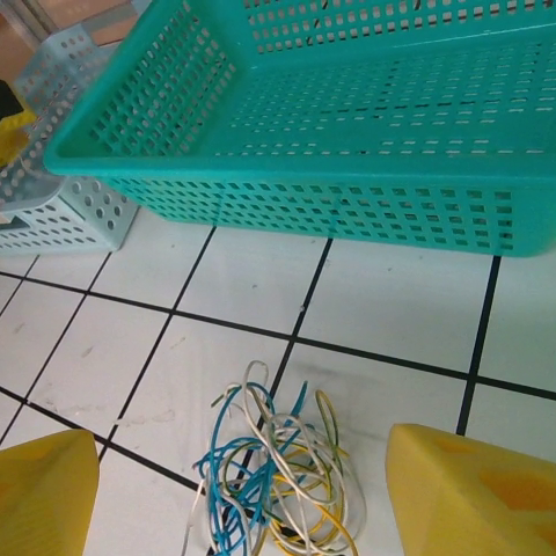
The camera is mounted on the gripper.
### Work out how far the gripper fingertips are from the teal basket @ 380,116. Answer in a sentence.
The straight-line distance between the gripper tips and the teal basket @ 380,116 is 32.0 centimetres.

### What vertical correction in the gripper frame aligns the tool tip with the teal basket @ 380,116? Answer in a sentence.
The TCP, moving up or down in the gripper's own frame to center on the teal basket @ 380,116, needs to go 3.1 centimetres up.

